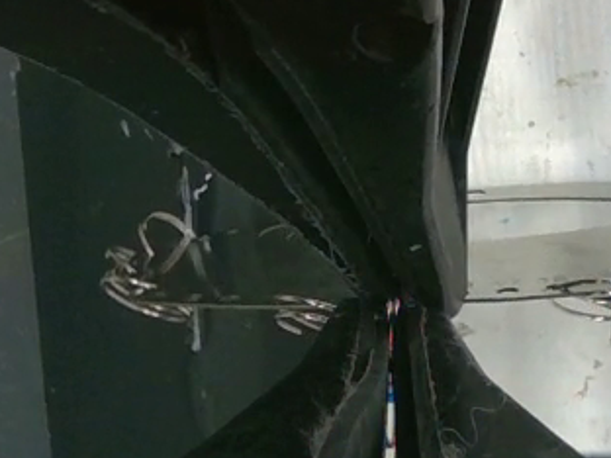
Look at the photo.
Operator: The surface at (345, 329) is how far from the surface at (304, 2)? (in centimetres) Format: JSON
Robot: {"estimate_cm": 5.7}
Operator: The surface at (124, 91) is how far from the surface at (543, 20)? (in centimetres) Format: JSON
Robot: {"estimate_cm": 20.9}
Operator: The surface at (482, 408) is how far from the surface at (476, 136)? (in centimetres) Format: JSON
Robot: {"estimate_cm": 20.6}
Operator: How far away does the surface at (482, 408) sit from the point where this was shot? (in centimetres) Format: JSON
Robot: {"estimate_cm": 9.1}
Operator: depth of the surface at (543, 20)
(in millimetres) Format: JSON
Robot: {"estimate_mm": 275}
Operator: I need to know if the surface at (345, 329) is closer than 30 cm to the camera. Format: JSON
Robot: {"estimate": true}
